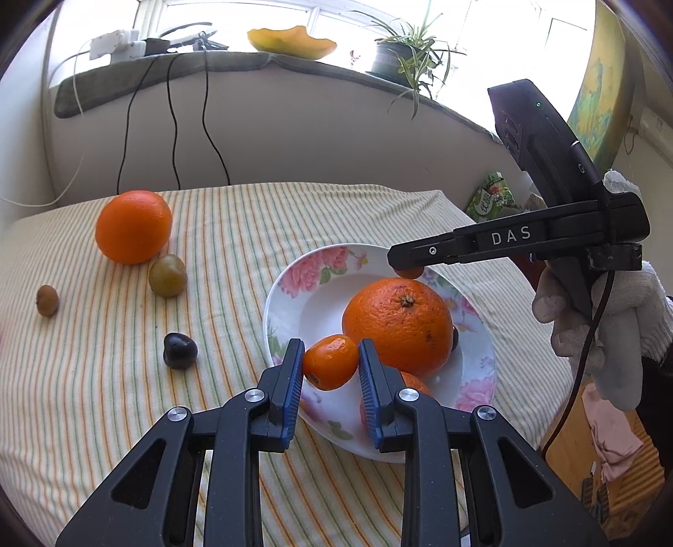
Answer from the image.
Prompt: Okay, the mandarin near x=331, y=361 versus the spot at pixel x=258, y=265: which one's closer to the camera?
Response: the mandarin near x=331, y=361

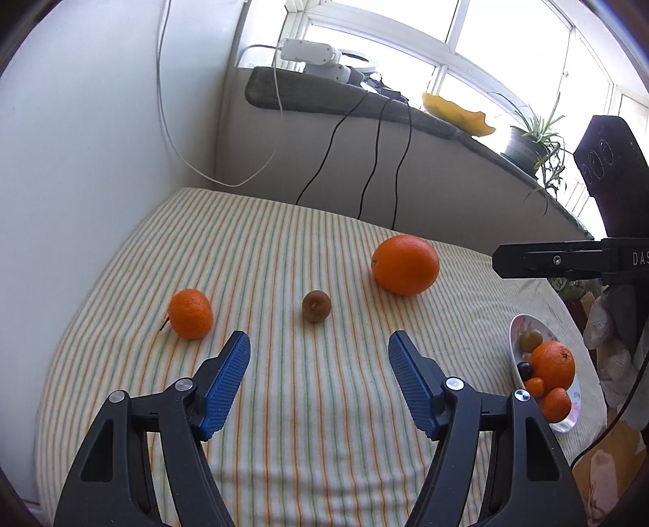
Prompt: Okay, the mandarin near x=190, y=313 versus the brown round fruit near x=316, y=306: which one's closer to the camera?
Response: the mandarin

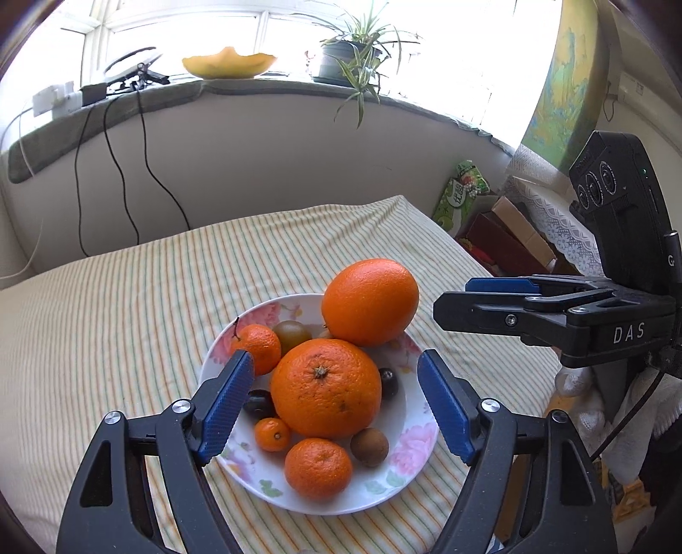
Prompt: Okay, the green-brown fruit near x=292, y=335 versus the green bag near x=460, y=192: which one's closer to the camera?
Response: the green-brown fruit

